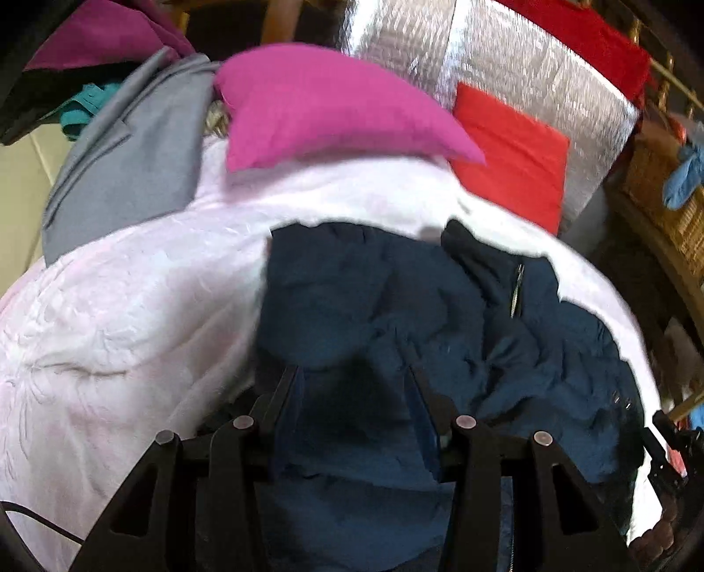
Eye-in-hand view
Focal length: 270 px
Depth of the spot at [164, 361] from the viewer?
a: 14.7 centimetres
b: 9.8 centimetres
a

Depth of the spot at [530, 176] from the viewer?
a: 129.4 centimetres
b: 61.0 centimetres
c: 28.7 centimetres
b

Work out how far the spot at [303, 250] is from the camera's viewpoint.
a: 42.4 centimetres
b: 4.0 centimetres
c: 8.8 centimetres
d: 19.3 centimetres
d

